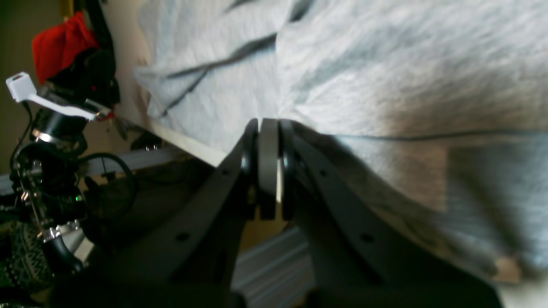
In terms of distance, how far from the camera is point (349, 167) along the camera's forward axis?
13.8 cm

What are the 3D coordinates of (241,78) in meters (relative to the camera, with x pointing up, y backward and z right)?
(0.068, -0.209, -0.030)

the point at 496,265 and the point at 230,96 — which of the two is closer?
the point at 496,265

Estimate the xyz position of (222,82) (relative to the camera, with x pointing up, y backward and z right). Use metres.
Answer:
(0.071, -0.234, -0.052)

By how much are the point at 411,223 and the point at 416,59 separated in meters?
0.079

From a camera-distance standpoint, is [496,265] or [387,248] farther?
[496,265]

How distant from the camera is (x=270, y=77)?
179 millimetres

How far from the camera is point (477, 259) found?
101 mm

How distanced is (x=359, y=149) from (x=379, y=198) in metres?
0.029

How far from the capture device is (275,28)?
159 mm

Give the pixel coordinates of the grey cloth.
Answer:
(385, 64)

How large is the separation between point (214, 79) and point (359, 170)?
0.180m

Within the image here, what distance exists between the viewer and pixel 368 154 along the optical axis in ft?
0.422

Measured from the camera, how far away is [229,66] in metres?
0.217

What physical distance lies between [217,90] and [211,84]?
0.015 m

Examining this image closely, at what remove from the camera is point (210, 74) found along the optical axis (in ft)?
0.817

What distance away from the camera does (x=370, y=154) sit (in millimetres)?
128

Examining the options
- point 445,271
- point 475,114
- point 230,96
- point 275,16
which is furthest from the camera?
point 230,96
